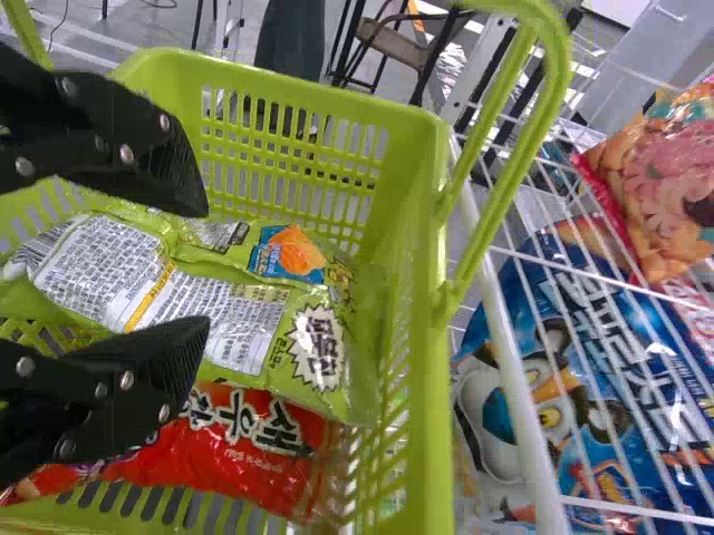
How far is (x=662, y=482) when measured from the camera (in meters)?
0.302

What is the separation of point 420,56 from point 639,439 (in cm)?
200.6

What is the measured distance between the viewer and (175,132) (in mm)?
145

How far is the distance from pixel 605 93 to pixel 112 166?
281.1 cm

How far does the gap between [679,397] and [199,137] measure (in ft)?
1.369

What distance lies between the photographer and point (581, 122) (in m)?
2.498

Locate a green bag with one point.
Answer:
(258, 323)

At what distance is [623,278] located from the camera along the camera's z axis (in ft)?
1.237

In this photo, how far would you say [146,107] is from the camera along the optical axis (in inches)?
5.12

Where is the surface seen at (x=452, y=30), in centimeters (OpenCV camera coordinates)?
(35.0, -91.2, 169.2)

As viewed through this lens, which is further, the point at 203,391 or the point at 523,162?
the point at 203,391

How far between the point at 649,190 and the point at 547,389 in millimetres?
189

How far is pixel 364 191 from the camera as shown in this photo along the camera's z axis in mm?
358

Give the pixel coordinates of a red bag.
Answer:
(251, 440)

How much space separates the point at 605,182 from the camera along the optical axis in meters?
0.403

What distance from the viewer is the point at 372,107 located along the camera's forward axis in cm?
31.3

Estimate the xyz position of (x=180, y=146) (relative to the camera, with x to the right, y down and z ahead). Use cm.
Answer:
(-6.2, -4.0, 14.9)

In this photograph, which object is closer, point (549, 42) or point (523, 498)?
point (549, 42)
